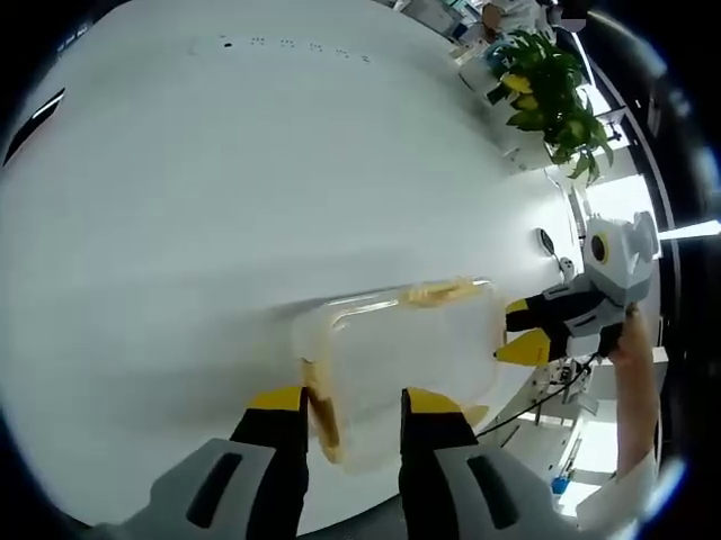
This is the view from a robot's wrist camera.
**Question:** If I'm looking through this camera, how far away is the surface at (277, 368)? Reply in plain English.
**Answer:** Depth: 16.6 cm.

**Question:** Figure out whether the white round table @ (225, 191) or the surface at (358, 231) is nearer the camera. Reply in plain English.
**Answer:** The white round table @ (225, 191), it seems.

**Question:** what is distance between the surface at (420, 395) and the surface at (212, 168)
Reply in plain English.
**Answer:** About 21.6 cm.

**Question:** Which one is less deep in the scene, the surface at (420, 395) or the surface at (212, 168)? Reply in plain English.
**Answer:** Going with the surface at (420, 395).

